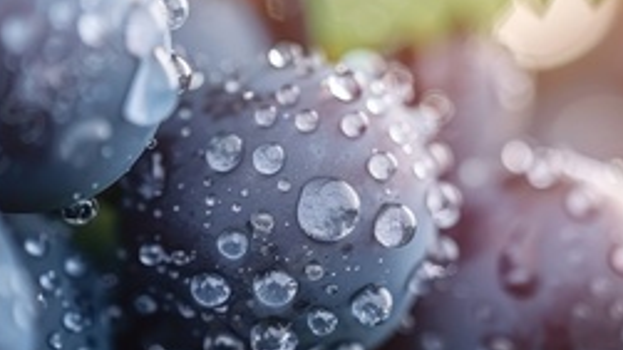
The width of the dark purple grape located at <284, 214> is 1.5 centimeters.
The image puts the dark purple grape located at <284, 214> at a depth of 10.2 centimeters.
